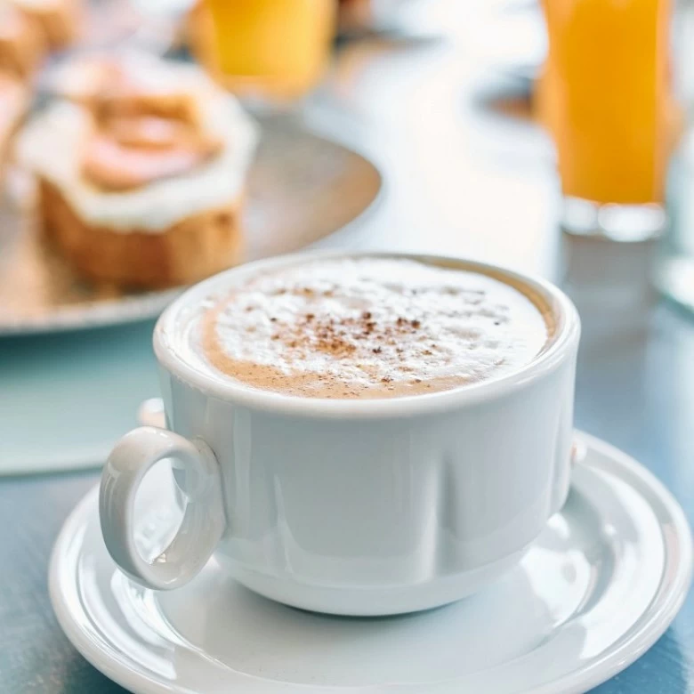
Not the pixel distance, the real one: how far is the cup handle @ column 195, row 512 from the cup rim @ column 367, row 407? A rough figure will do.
approx. 5 centimeters
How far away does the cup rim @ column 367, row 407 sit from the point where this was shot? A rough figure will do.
approx. 30 centimeters
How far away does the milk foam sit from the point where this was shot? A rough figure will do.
approx. 34 centimeters
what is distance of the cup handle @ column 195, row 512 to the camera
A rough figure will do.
approx. 33 centimeters
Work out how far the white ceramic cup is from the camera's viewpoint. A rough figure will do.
approx. 31 centimeters
